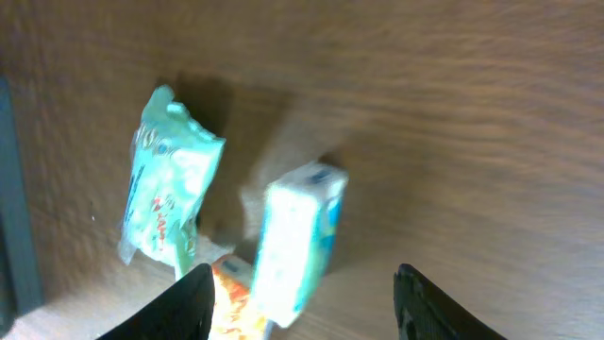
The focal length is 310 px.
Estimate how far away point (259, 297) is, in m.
0.16
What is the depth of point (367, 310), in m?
0.19
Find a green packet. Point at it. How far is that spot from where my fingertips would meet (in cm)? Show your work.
Where the fingertips would meet: at (298, 281), depth ≈ 9.5 cm
Green packet: at (176, 149), depth ≈ 18.2 cm
Forward = object depth - fingertip depth = 18.2 - 9.5 = 8.7 cm
Right of the fingertips ≈ -7.3 cm
Down from the fingertips ≈ -4.6 cm
Straight-line distance = √(forward² + right² + down²) = √(8.7² + (-7.3)² + (-4.6)²) = 12.3 cm
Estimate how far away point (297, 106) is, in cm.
18.4
